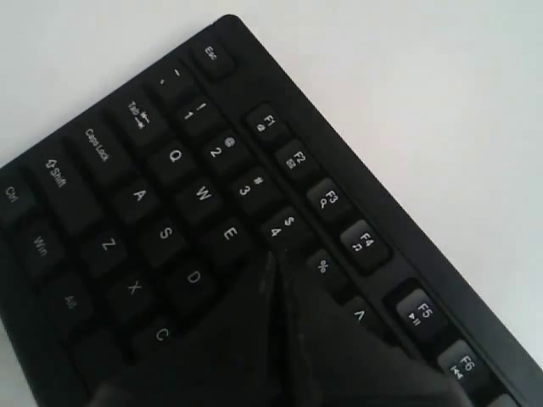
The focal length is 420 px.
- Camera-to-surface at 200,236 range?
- 15 cm
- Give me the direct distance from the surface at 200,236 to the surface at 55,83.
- 11 cm
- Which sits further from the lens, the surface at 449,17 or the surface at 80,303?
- The surface at 449,17
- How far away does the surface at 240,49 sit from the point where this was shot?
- 17 cm
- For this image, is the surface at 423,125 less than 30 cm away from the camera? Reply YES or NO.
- YES
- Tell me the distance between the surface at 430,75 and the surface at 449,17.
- 3 cm
